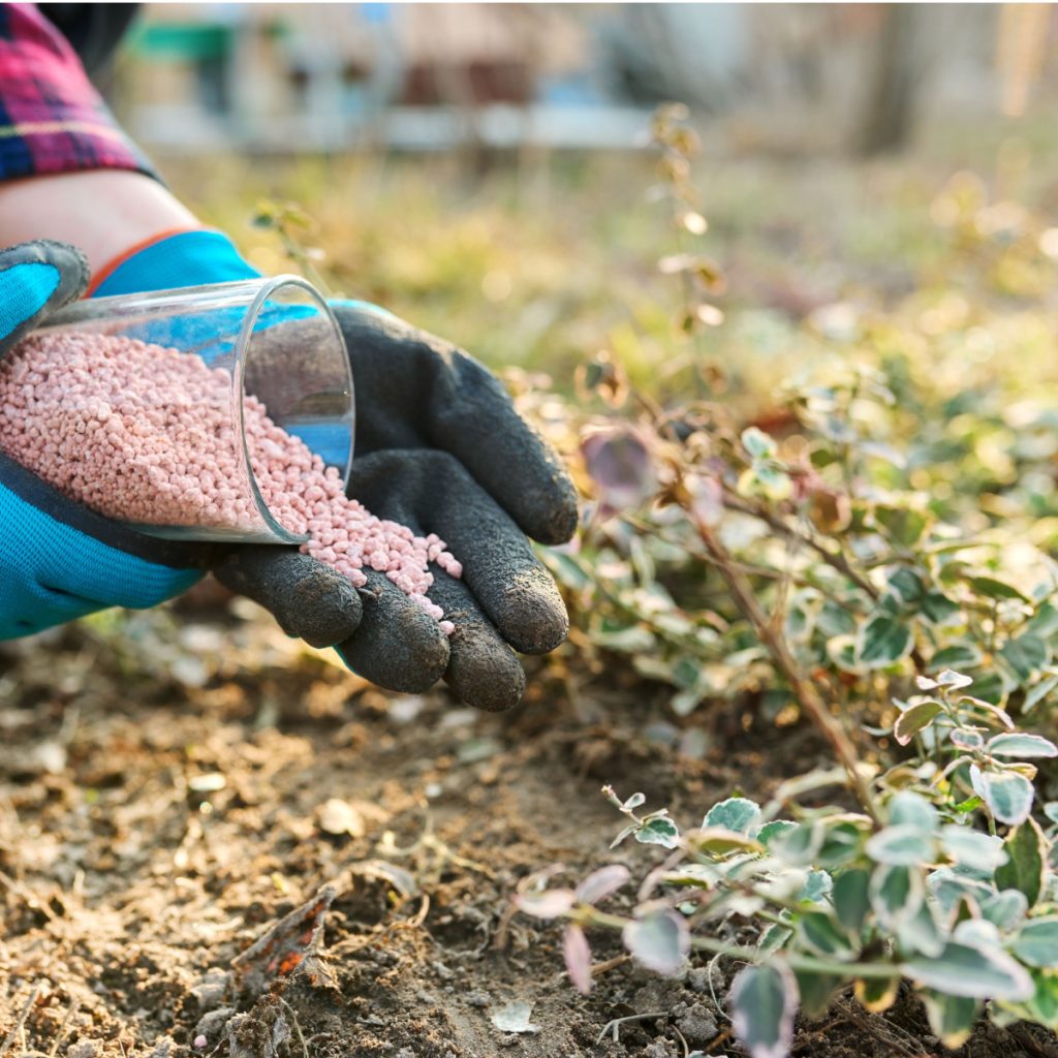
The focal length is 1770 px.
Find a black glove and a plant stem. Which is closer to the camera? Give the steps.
Black glove: pixel (440, 492), depth ~ 53.2 cm
Plant stem: pixel (790, 668), depth ~ 48.1 cm
Depths: 48.1 < 53.2
Closer to the camera: plant stem
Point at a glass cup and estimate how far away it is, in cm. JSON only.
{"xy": [255, 364], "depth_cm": 55.3}
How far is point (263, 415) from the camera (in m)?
0.54
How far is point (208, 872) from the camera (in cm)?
57.2
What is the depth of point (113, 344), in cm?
52.5
